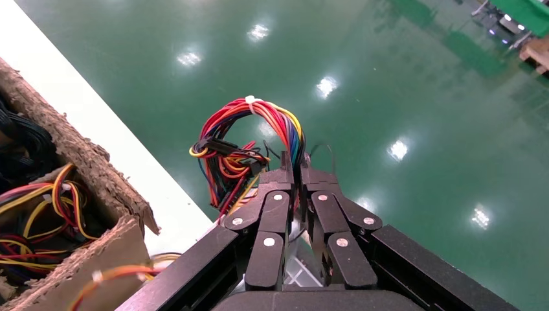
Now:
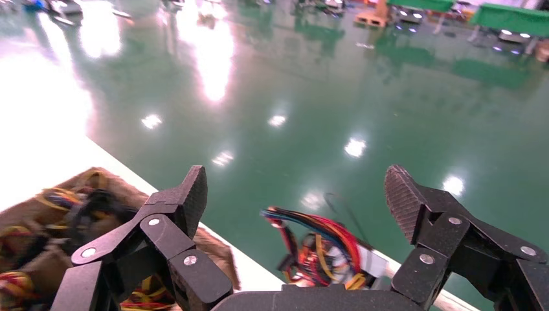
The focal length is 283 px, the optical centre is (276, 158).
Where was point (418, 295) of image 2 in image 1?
on the gripper
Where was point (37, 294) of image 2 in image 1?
out of view
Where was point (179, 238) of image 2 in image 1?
on the gripper
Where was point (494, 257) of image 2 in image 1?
on the gripper
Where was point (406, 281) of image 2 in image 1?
on the gripper
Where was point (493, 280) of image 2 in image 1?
on the gripper
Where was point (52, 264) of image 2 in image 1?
out of view
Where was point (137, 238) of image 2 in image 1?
on the gripper
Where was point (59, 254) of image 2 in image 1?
out of view
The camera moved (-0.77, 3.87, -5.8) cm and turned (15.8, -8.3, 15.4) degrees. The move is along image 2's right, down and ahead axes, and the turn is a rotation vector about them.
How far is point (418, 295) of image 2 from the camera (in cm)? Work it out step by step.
Match in image 1: it moves with the camera, so can't triangulate
Estimated depth ≈ 6.9 cm
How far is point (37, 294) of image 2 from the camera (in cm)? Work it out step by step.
Match in image 1: out of view, so can't triangulate
Estimated depth ≈ 30.0 cm
